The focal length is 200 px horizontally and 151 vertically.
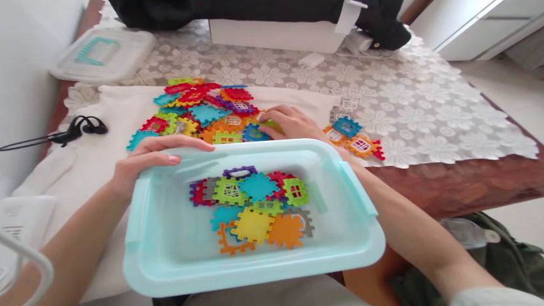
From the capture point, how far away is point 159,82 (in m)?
0.41

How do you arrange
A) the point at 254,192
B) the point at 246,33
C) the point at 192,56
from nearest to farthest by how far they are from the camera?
1. the point at 254,192
2. the point at 192,56
3. the point at 246,33

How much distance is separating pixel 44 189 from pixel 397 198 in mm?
553

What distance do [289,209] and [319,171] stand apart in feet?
0.32

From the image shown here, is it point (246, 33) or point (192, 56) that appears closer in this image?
point (192, 56)

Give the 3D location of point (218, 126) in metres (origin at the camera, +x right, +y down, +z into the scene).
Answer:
(-0.099, -0.064, 0.359)

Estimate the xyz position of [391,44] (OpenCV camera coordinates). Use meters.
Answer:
(0.323, -0.392, 0.577)

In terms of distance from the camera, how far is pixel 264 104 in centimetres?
43.2

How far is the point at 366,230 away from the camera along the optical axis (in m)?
0.22

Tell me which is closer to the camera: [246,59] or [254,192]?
[254,192]

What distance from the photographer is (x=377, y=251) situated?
0.688 ft

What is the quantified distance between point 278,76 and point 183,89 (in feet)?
0.80

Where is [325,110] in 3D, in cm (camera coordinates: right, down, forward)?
(11.4, -12.4, 45.6)

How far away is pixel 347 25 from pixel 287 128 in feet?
1.20

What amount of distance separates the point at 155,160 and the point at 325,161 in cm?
20.8

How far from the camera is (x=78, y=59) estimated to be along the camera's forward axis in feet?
1.29

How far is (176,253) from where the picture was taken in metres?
0.25

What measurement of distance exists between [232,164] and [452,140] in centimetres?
49.4

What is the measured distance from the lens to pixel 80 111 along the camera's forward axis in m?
0.34

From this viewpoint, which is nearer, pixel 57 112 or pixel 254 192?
pixel 254 192

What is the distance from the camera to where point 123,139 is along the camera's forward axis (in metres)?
0.33

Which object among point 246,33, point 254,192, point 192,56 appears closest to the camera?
point 254,192

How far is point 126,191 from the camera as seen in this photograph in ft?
0.72
